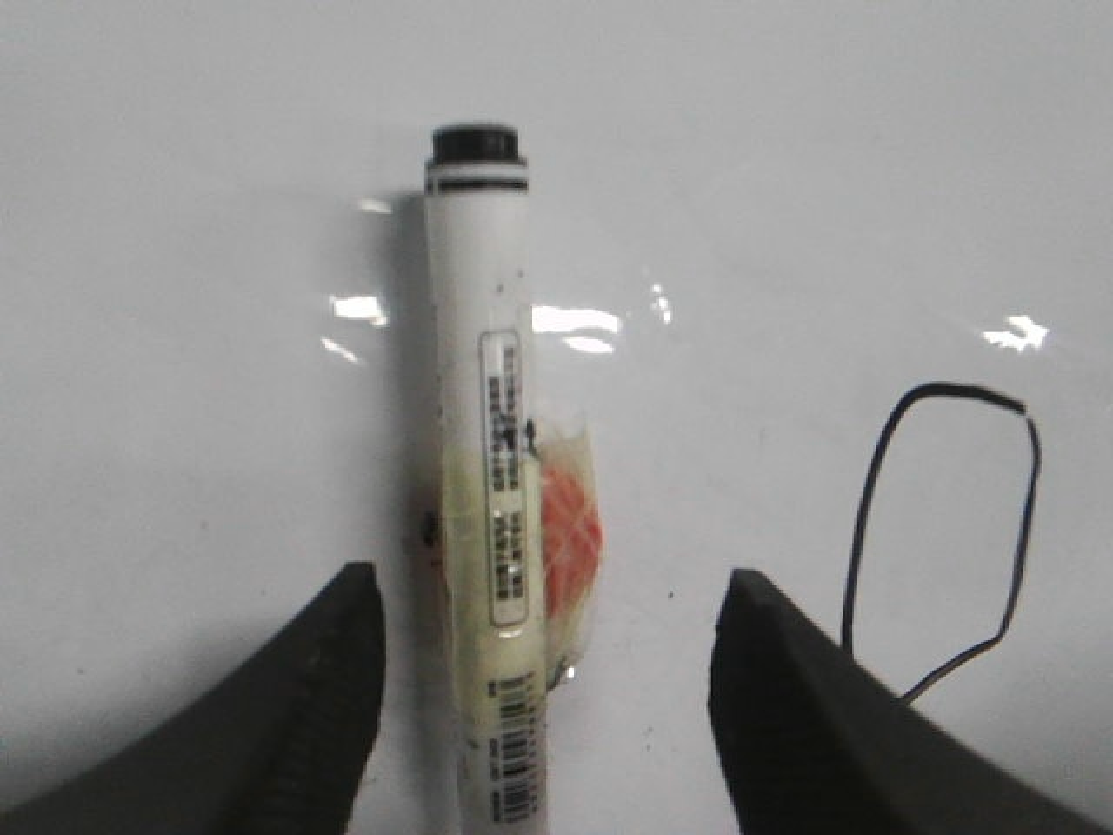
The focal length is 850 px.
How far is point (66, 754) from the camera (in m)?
0.13
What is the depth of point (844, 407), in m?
0.16
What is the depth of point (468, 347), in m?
0.12
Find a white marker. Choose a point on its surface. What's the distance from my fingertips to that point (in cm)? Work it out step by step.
Where the fingertips would meet: pixel (554, 626), depth ≈ 11.6 cm
White marker: pixel (477, 169), depth ≈ 11.2 cm
Ahead = object depth - fingertip depth = 11.2 - 11.6 = -0.4 cm
Right of the fingertips ≈ -1.0 cm
Down from the fingertips ≈ -6.1 cm
Distance = √(ahead² + right² + down²) = √((-0.4)² + (-1.0)² + (-6.1)²) = 6.2 cm
